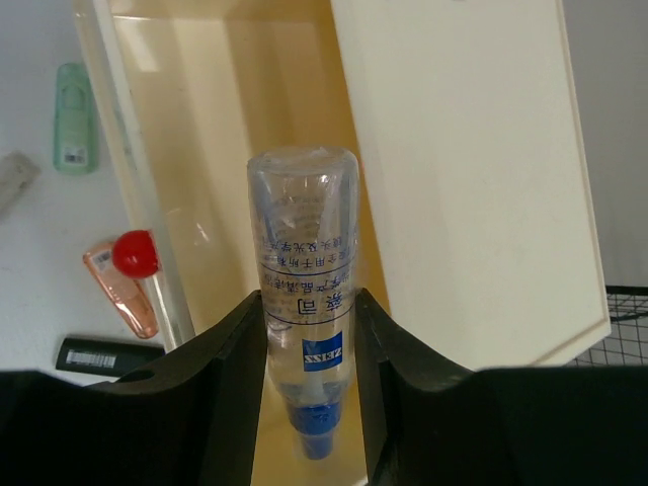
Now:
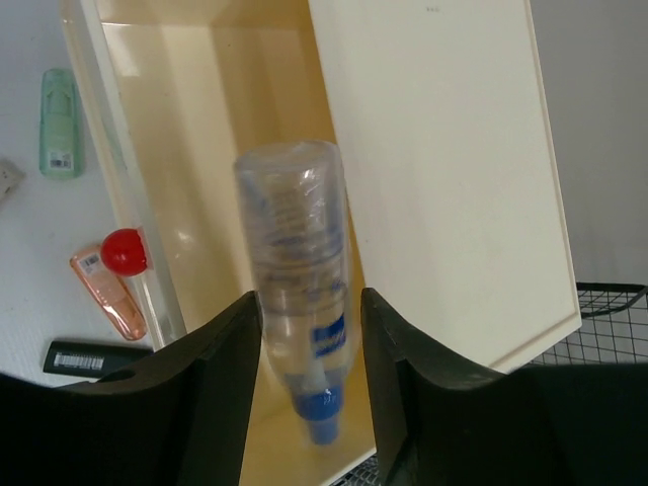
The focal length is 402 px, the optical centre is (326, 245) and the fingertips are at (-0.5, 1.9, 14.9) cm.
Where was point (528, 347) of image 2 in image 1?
[554, 355]
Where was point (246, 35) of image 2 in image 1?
[261, 29]
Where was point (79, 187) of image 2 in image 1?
[93, 183]
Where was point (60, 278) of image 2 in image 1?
[72, 275]
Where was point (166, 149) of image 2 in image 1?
[182, 144]
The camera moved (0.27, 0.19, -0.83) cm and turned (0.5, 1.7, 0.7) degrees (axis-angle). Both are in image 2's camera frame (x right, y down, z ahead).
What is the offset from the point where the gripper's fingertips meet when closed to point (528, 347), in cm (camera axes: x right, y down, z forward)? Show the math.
Same point in image 1: (554, 355)
Lens distortion: small, but the point shifts too little to triangulate reliably
Depth by eye ≈ 23.1 cm
Right of the camera ≈ 11.8 cm
Down from the camera ≈ 5.9 cm
From the fingertips = (right, down, depth) - fingertips = (11.8, 5.9, 23.1) - (-0.5, 1.9, 14.9) = (12.3, 4.0, 8.2) cm
Between the fingers? no
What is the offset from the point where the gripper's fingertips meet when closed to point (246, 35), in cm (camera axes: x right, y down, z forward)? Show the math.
Same point in image 1: (261, 29)
Lens distortion: small
Without the rotation = (261, 29) rotated by (-0.5, -1.7, -0.7) degrees = (246, 33)
Shift in y = 33 - 35 = -2 px, too small to triangulate
Depth by eye ≈ 22.1 cm
Right of the camera ≈ -4.4 cm
Down from the camera ≈ -11.7 cm
From the fingertips = (right, down, depth) - fingertips = (-4.4, -11.7, 22.1) - (-0.5, 1.9, 14.9) = (-3.9, -13.6, 7.2) cm
Between the fingers? no
